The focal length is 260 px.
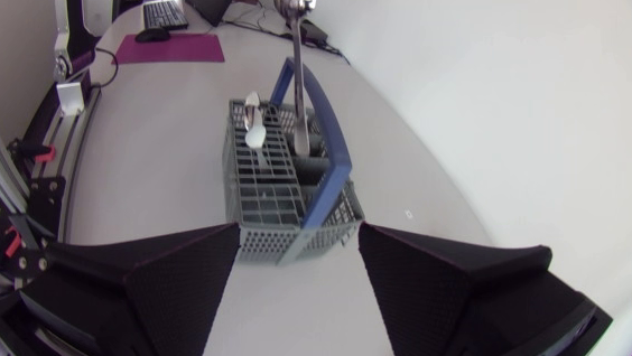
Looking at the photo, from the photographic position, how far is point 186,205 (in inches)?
13.66

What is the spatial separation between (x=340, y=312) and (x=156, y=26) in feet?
3.33

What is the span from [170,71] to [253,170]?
0.48 metres

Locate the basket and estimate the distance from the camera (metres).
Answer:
(289, 193), 0.284 metres

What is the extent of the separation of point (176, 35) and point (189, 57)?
0.653 ft

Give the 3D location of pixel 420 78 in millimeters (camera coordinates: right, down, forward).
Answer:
(352, -323, 750)

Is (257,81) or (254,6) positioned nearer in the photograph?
(257,81)

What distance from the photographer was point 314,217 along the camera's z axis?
0.811 feet

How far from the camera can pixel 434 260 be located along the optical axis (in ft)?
0.19

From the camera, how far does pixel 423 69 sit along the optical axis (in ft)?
2.40

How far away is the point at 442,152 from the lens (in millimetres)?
727

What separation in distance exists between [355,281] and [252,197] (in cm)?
22.1

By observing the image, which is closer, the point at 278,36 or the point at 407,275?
the point at 407,275

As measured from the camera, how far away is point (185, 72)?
56.5 cm

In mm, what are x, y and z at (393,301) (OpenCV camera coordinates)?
(28, 44, 80)

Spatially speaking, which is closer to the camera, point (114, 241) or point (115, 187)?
point (114, 241)

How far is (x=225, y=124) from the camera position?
1.610 ft

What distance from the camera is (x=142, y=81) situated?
1.582 feet
